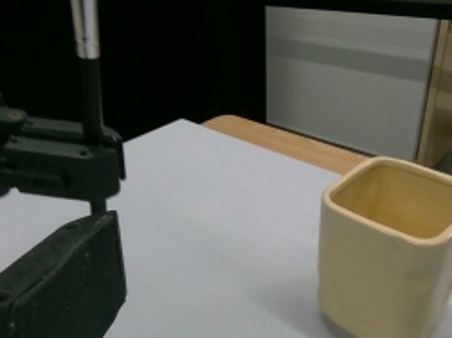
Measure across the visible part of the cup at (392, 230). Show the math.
True size: about 12.7 cm
Opposite edges: (357, 336), (414, 164)
Size in the image = sqrt((414 - 357)^2 + (336 - 164)^2) = 181 px
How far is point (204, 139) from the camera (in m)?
0.58
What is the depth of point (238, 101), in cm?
163.7
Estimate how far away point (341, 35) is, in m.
1.51
